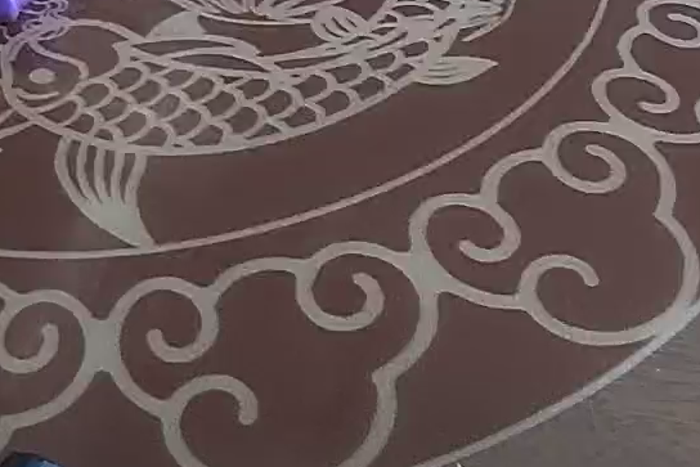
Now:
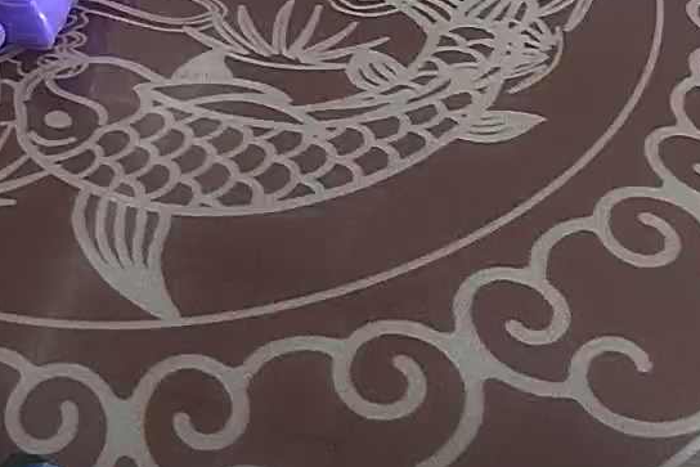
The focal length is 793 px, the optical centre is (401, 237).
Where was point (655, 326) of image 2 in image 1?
[601, 245]
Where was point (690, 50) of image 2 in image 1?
[638, 2]
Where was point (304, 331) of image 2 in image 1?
[269, 253]
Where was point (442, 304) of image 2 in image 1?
[398, 227]
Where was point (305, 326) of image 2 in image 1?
[270, 249]
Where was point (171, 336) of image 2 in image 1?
[146, 262]
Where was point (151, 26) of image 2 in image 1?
out of view
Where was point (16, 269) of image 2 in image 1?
[1, 209]
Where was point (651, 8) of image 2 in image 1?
out of view
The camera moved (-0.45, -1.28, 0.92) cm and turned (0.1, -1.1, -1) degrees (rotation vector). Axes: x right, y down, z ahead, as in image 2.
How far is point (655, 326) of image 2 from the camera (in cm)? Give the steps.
Match in image 1: (601, 245)
Lens distortion: too large to triangulate
Estimated depth: about 12.9 cm
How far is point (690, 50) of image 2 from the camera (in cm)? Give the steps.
Match in image 1: (638, 2)
Lens distortion: too large to triangulate
Estimated depth: about 17.1 cm
